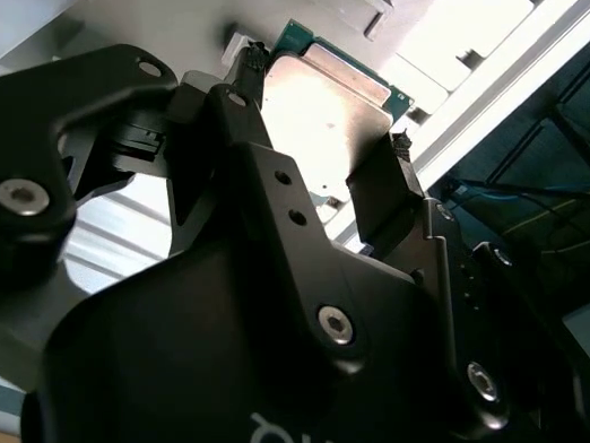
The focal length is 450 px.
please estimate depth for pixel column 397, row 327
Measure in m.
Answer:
0.088 meters
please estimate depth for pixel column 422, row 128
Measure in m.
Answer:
0.259 meters
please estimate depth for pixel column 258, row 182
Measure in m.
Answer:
0.088 meters
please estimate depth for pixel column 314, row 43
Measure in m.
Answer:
0.144 meters
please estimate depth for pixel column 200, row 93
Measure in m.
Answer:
0.120 meters
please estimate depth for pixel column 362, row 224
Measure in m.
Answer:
0.152 meters
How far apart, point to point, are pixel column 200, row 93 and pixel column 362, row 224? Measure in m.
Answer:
0.068 meters
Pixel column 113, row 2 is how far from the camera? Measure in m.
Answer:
0.211 meters
